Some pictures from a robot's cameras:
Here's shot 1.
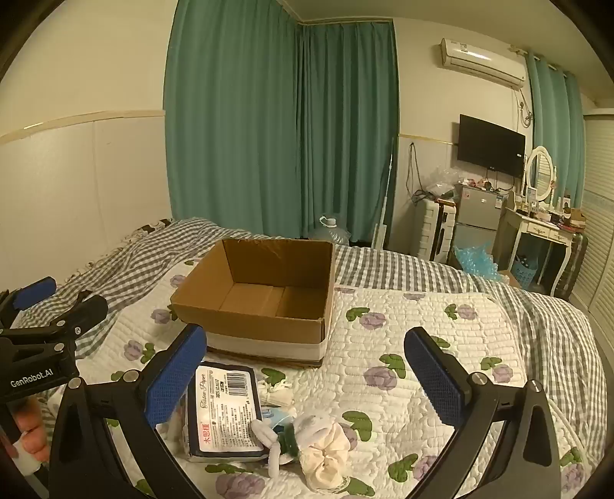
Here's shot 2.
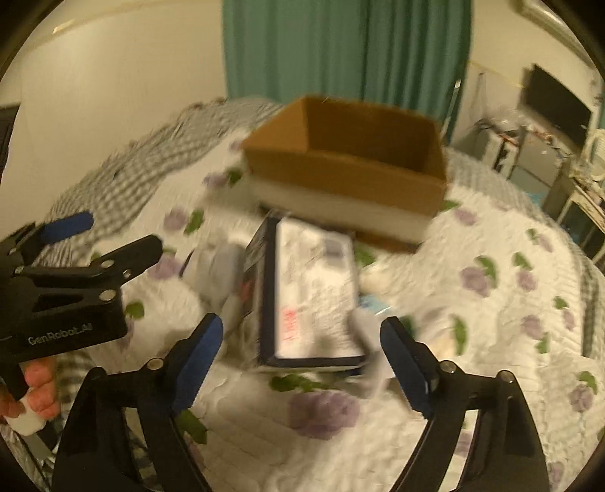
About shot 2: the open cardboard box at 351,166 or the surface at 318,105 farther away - The surface at 318,105.
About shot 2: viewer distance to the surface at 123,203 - 30.7 centimeters.
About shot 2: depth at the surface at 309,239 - 17.7 centimeters.
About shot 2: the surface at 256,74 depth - 84.5 centimeters.
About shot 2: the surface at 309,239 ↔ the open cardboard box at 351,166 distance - 8.1 centimeters.
